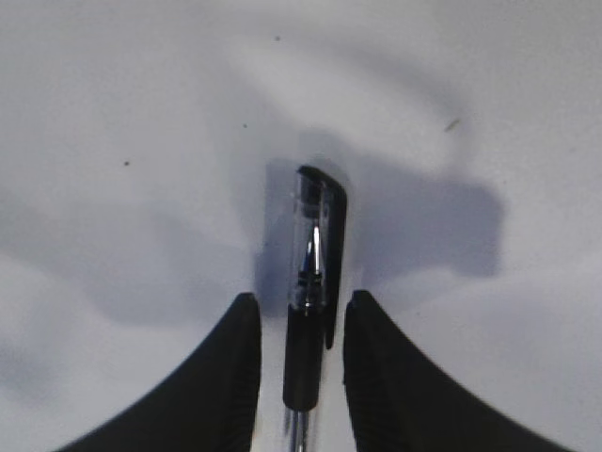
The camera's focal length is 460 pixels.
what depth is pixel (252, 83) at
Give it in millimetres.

110 millimetres

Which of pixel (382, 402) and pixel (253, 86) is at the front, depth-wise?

pixel (382, 402)

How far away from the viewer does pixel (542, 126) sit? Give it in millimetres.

109 millimetres

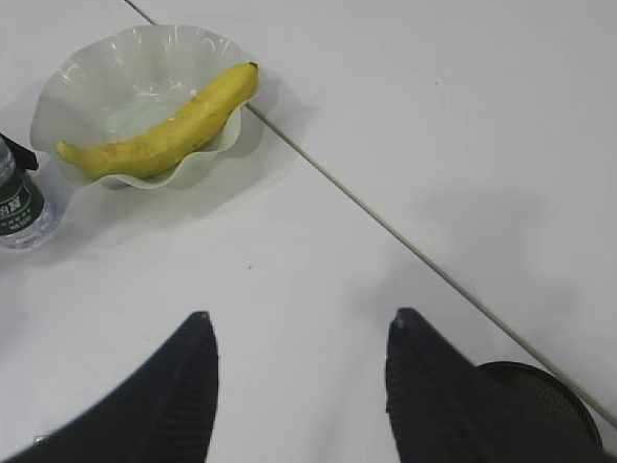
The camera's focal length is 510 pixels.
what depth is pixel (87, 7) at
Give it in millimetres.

690 millimetres

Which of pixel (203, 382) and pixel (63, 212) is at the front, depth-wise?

pixel (203, 382)

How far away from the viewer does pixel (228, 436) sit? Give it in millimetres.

380 millimetres

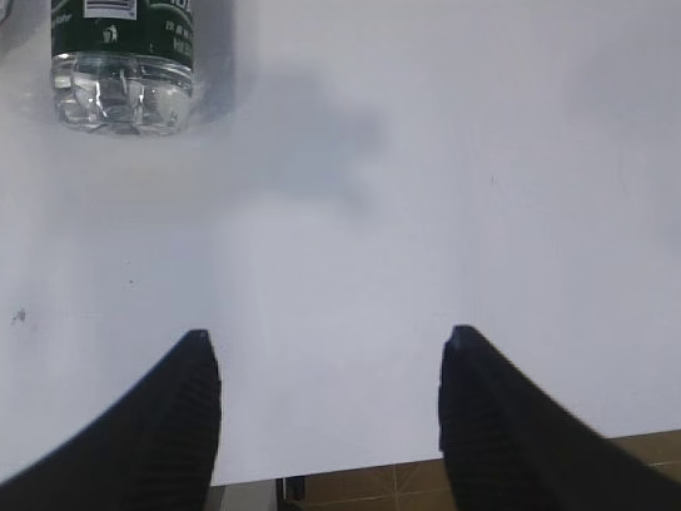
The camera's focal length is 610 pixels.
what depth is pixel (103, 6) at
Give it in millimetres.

246 millimetres

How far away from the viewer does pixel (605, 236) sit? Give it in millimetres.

326 millimetres

